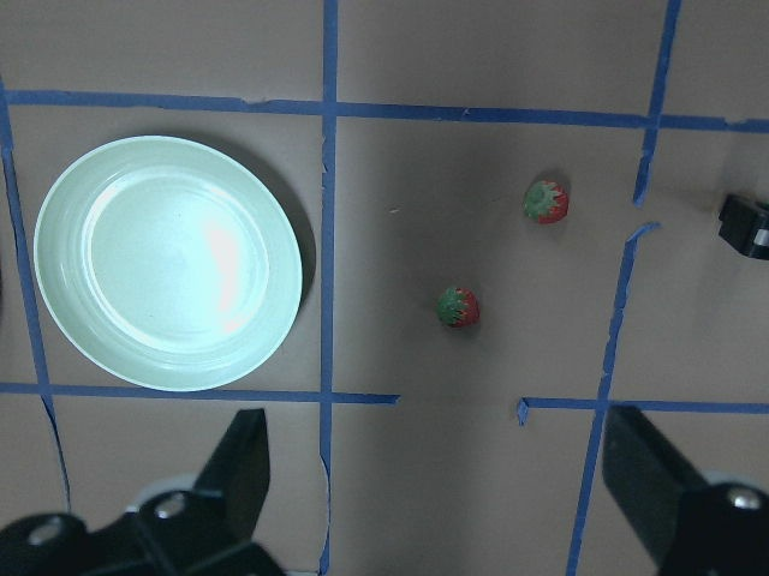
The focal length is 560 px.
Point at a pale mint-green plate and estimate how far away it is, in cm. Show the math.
Location: (170, 264)
Opposite edges: (44, 202), (291, 325)
Size in the image = √((291 - 44)² + (325 - 202)²) = 276 px
Real size ≈ 19.7 cm
Depth = focal length · real size / size in the image = 560 · 19.7 / 276 = 40.0 cm
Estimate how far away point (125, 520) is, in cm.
9.8
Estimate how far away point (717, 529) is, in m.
0.091
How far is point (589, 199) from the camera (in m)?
0.431
